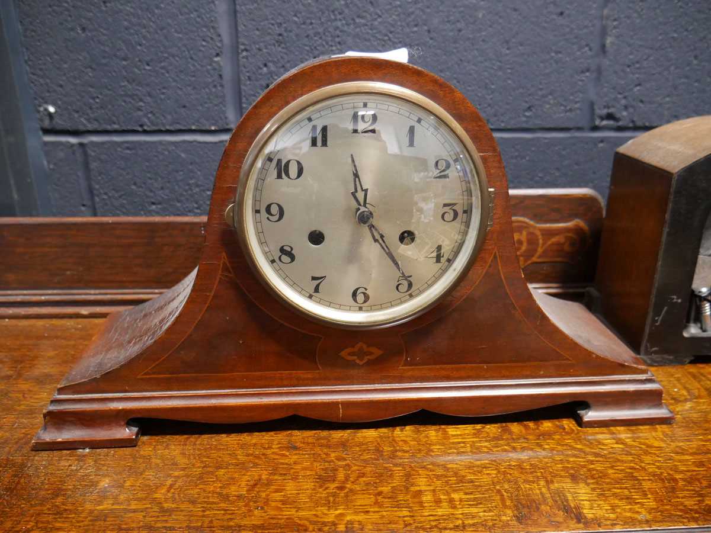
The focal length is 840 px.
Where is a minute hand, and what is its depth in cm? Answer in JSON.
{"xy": [384, 246], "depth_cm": 57.2}
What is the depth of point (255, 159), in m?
0.541
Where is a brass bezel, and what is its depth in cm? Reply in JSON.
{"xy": [386, 314], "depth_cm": 58.1}
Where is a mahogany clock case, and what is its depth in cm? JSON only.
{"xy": [332, 363], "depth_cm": 59.6}
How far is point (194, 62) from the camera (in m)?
0.766
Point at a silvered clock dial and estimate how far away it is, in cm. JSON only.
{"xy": [362, 204], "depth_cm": 56.0}
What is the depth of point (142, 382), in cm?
58.6
